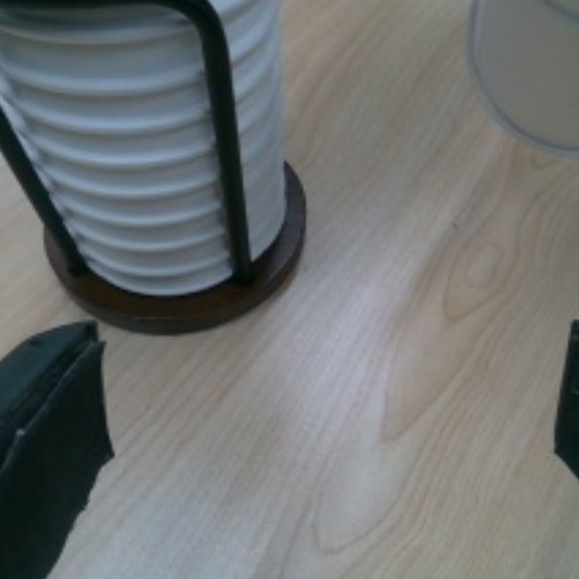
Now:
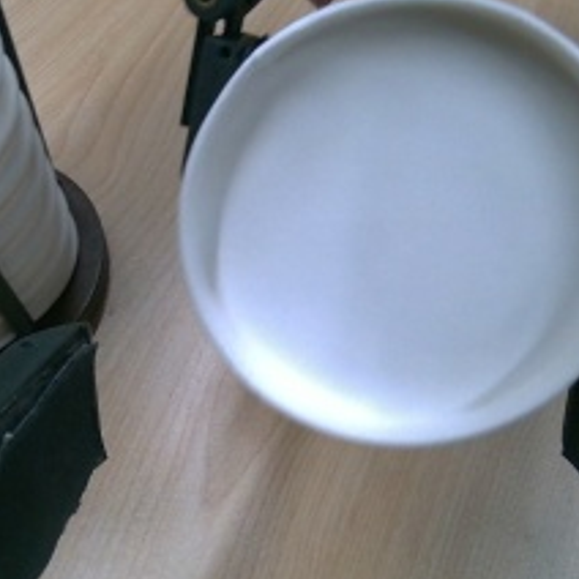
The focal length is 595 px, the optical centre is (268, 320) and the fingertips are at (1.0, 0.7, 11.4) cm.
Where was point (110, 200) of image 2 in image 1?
[308, 177]
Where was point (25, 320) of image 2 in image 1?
[246, 260]
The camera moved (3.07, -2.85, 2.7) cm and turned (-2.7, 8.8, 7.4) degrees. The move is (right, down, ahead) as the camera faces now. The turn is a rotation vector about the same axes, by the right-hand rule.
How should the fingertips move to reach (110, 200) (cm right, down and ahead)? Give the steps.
Same point in image 1: (308, 177)
Lens distortion: small
With the camera's turn undone = (308, 177) rotated by (2.7, -8.8, -7.4) degrees = (196, 148)
Disparity in x = 196 − 110 = 86 px
Pixels from centre = 196 − 268 = -72 px
Depth = (focal length × move right − pixels from centre × move ahead) ÷ disparity = (595 × 3.07 − (-72) × 2.7) ÷ 86 = (1826.65 − (-194.4)) ÷ 86 = 2021.05 ÷ 86 = 23.5 cm
Right of the camera = (x − centre x) × depth ÷ focal length = (110 − 268) × 23.5 ÷ 595 = -6.2 cm
Down from the camera = (y − centre y) × depth ÷ focal length = (200 − 320) × 23.5 ÷ 595 = -4.7 cm
From the fingertips = (right, down, depth) − fingertips = (-6.2, -4.7, 23.5) − (1.0, 0.7, 11.4) = (-7.2, -5.4, 12.1) cm
Would the fingertips close on that exact spot? no
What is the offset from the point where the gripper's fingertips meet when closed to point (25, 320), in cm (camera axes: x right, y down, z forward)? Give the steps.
Same point in image 1: (246, 260)
Lens distortion: small
With the camera's turn undone = (246, 260) rotated by (2.7, -8.8, -7.4) degrees = (143, 240)
Disparity in x = 143 − 25 = 118 px
Pixels from centre = 143 − 268 = -125 px
Depth = (focal length × move right − pixels from centre × move ahead) ÷ disparity = (595 × 3.07 − (-125) × 2.7) ÷ 118 = (1826.65 − (-337.5)) ÷ 118 = 2164.15 ÷ 118 = 18.3 cm
Right of the camera = (x − centre x) × depth ÷ focal length = (25 − 268) × 18.3 ÷ 595 = -7.5 cm
Down from the camera = (y − centre y) × depth ÷ focal length = (320 − 320) × 18.3 ÷ 595 = 0.0 cm
From the fingertips = (right, down, depth) − fingertips = (-7.5, 0.0, 18.3) − (1.0, 0.7, 11.4) = (-8.5, -0.7, 6.9) cm
Would the fingertips close on that exact spot? no
